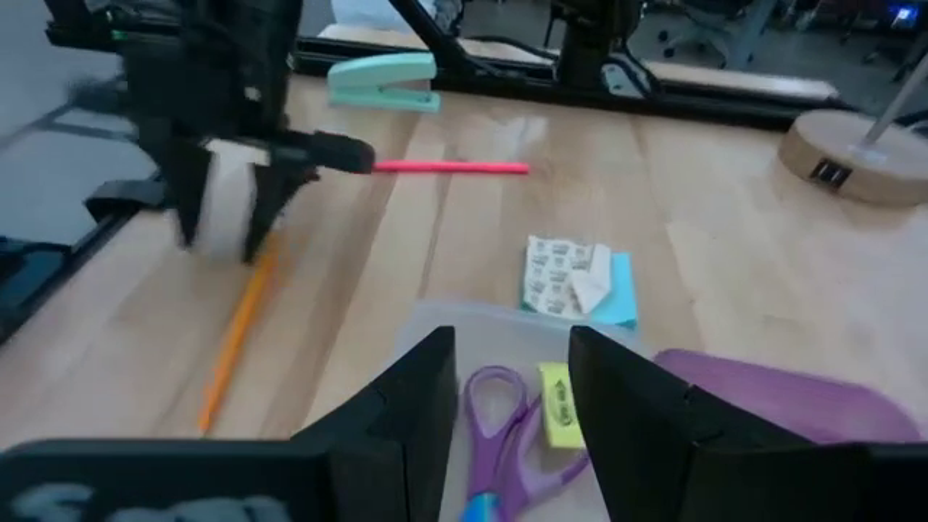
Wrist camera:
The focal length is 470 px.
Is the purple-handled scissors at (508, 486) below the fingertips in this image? yes
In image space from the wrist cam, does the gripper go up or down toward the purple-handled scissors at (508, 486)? down
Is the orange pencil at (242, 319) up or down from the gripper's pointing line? down
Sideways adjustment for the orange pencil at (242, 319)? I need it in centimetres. left by 14.9
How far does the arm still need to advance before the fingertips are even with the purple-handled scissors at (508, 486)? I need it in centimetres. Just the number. 7.0
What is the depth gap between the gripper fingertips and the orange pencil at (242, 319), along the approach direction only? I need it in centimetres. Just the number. 16.2
